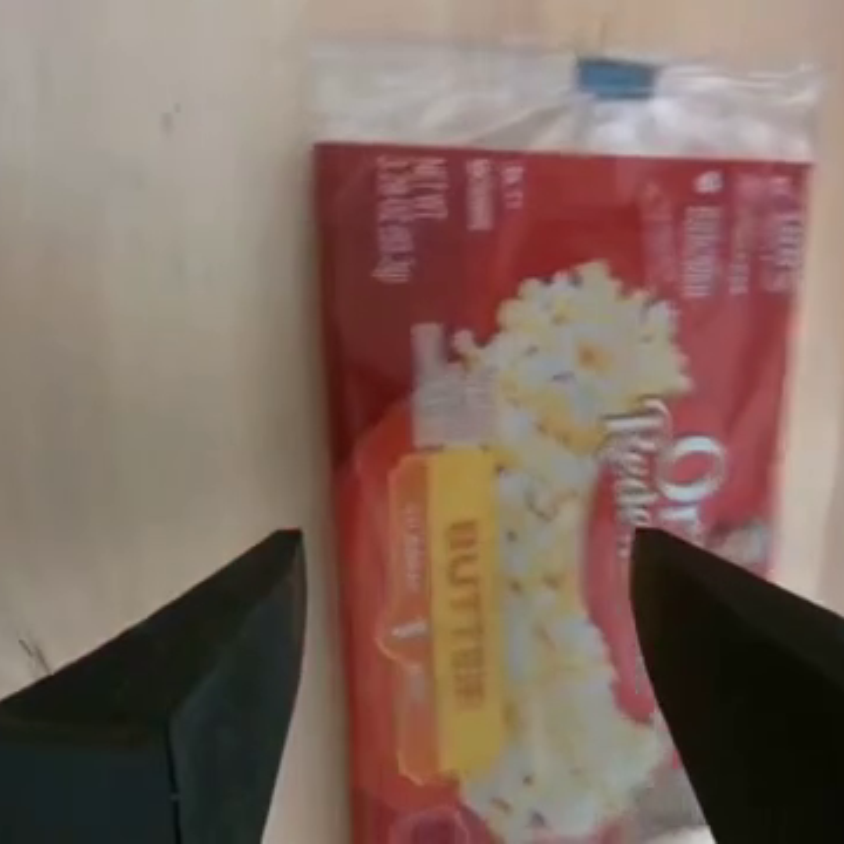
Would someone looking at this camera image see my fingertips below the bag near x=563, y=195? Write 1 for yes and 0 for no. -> 1.
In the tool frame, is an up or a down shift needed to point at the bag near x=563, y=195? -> It's up.
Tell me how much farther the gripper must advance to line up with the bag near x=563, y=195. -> Close to 4.1 centimeters.
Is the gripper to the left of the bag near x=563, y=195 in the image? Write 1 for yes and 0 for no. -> 1
